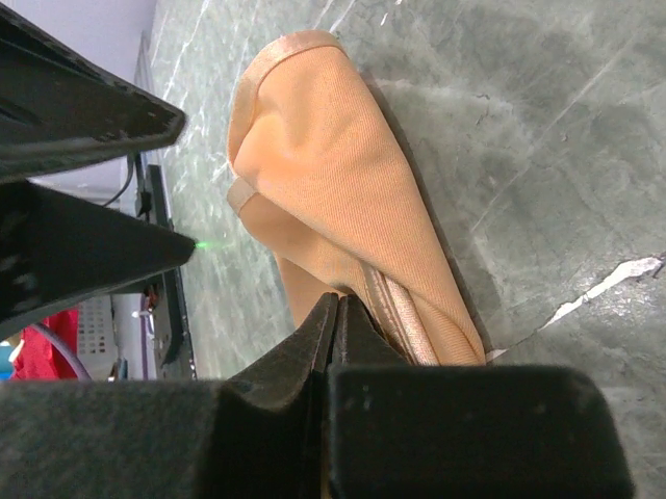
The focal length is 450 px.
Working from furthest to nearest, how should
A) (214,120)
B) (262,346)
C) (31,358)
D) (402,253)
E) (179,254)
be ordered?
(31,358) → (214,120) → (262,346) → (179,254) → (402,253)

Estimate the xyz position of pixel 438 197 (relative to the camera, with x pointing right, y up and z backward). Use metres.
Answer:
(0.030, 0.015, -0.127)

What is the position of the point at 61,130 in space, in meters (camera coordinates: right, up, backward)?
(-0.070, 0.031, -0.120)

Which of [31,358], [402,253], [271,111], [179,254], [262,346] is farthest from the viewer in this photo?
[31,358]

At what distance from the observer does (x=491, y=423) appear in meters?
0.031

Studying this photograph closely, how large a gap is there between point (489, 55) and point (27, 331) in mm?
745

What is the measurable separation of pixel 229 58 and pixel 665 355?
28.0cm

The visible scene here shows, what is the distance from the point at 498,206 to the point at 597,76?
35mm

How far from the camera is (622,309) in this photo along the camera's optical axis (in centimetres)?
8.4

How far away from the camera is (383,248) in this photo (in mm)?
121

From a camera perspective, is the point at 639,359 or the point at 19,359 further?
the point at 19,359

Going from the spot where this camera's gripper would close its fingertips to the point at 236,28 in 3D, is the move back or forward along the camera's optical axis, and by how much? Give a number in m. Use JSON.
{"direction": "forward", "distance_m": 0.127}

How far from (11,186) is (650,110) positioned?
0.750ft

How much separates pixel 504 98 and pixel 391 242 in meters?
0.046

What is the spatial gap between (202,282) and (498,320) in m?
0.269

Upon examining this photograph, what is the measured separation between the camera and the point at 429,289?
0.114m

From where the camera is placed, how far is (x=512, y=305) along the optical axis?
4.16 inches

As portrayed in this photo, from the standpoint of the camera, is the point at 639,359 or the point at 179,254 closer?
the point at 639,359

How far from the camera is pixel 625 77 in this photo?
83 mm

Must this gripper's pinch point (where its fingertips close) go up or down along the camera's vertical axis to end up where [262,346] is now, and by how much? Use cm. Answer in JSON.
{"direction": "down", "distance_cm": 3.3}

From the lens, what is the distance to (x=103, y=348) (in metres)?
0.735

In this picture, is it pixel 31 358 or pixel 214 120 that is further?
pixel 31 358

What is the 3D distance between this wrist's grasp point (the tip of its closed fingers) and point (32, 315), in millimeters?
132

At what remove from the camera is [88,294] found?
196 mm

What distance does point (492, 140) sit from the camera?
0.111 m

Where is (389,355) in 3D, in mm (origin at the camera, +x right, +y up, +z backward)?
(12, -21, -91)

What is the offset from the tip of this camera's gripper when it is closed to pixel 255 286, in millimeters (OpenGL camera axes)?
(-45, -2, -99)
